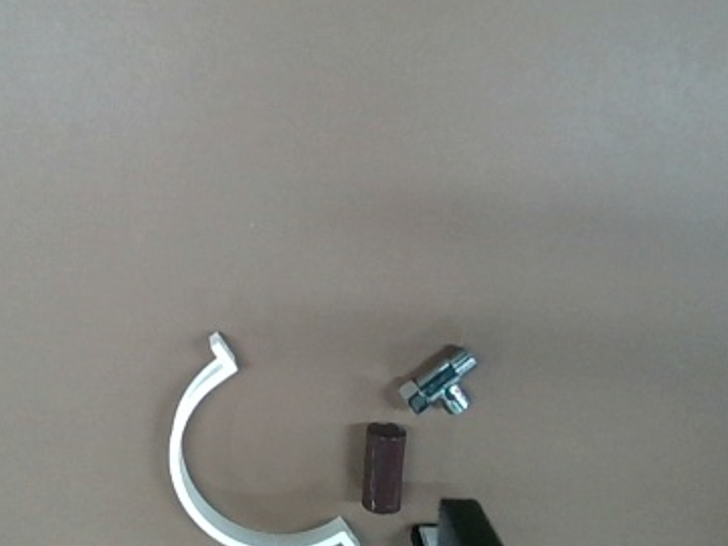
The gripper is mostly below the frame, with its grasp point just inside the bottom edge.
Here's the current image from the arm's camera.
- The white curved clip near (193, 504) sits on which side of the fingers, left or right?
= left
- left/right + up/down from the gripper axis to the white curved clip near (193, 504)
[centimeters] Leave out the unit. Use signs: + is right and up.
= [-3.7, -16.2]
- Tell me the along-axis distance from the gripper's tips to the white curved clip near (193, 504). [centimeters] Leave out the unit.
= 39.7
